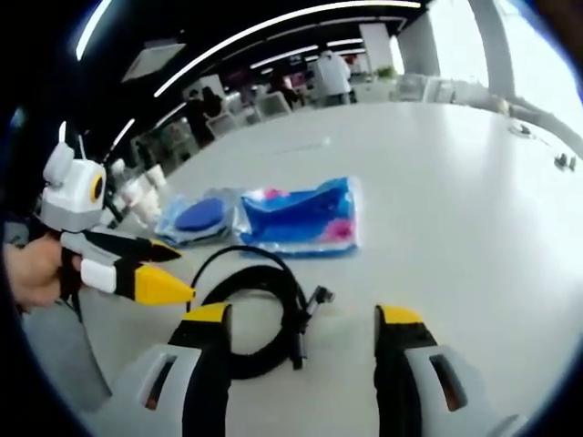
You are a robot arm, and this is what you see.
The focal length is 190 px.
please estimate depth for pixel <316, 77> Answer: 2117mm.
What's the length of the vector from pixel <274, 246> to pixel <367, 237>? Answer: 94mm.
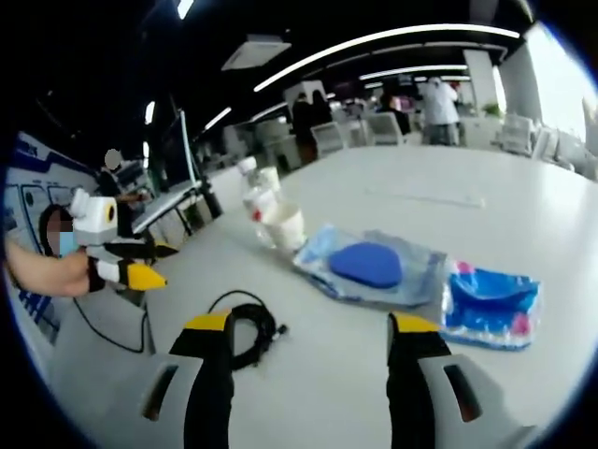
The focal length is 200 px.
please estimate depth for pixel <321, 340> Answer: 197mm.
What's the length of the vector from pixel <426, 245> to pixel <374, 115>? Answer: 2400mm.
